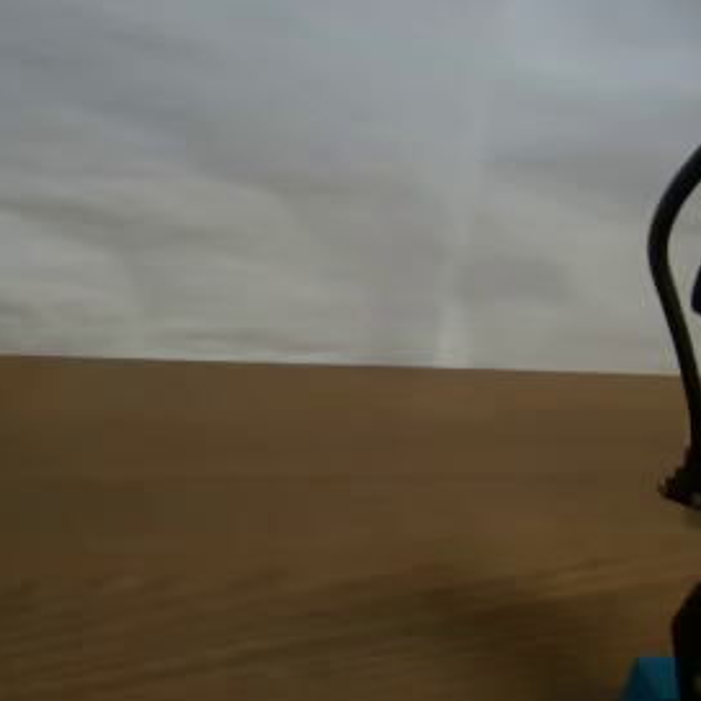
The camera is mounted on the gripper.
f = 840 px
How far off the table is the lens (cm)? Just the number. 25.6
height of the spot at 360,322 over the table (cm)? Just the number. 3.6
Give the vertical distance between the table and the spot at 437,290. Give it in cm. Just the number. 6.6
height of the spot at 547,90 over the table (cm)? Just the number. 21.7
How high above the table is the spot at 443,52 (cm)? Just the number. 23.3
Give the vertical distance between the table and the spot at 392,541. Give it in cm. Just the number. 0.0
